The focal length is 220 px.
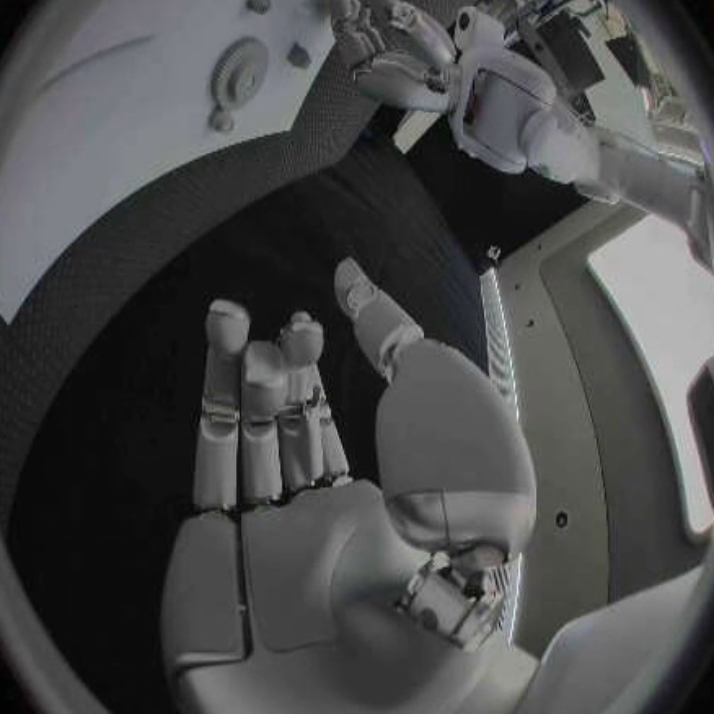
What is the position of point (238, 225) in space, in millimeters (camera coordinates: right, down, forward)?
(-499, -446, 786)

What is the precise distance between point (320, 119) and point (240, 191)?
0.188m

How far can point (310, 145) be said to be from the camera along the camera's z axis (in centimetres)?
37.0

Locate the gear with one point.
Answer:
(240,72)

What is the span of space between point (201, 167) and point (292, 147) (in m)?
0.211

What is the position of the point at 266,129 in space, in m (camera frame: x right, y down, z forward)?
(-0.119, -0.243, 0.217)

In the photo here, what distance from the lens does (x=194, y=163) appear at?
0.159m

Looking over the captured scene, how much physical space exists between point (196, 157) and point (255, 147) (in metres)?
0.116

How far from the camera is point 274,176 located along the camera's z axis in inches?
13.67

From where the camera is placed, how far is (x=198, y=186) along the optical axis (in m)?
0.186

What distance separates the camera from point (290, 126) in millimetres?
258

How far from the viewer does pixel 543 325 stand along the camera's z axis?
5.721 ft

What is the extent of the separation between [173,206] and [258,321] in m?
0.594

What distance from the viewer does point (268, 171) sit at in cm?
31.2

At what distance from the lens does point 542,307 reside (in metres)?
1.831
